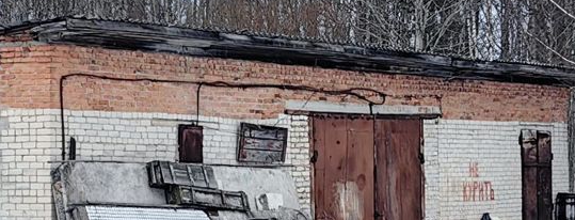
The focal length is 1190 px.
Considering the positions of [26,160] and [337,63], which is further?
[337,63]

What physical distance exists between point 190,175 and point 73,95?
1.64 m

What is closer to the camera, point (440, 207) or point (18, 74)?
point (18, 74)

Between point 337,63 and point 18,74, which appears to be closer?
point 18,74

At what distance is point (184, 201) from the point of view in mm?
13593

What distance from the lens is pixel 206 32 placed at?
13.7m

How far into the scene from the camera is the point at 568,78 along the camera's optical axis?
18.9m

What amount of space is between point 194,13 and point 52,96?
1704cm

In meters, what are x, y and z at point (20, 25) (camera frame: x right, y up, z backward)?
(-2.79, 0.89, -12.74)

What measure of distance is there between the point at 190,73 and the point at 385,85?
3322 mm

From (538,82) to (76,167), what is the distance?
8453mm

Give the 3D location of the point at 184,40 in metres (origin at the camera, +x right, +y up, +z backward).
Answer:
(-1.18, 0.80, -13.82)

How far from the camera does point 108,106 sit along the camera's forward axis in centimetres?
1352

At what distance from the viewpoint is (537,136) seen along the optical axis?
61.0ft

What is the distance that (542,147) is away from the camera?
61.3 ft

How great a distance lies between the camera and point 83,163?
1310cm

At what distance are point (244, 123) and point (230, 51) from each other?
0.90 m

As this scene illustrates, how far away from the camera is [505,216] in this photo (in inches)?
712

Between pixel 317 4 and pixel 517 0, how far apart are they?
16.5 ft

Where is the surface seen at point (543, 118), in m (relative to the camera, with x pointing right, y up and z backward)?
(4.08, -0.13, -18.75)

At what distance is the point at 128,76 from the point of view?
13.7 meters
